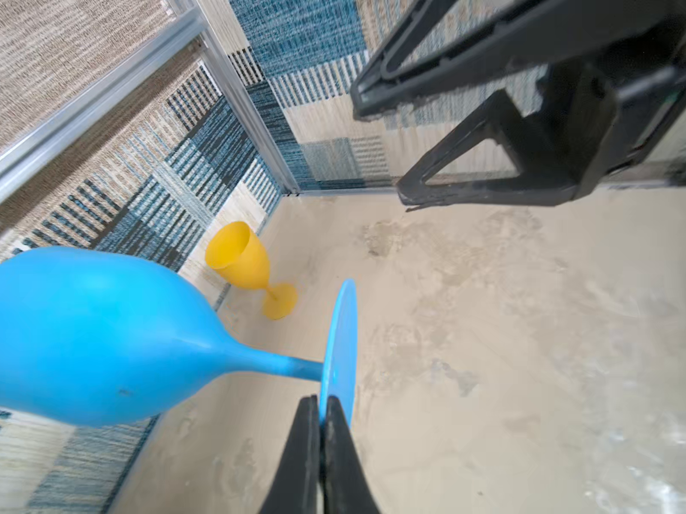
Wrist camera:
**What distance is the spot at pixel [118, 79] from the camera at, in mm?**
363 mm.

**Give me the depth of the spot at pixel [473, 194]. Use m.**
0.156 m.

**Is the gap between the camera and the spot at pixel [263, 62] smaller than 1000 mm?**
Yep.

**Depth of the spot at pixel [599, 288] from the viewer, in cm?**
39.6 cm.

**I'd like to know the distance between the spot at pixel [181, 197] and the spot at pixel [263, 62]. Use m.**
0.287 m.

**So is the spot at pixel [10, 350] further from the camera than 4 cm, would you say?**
Yep.

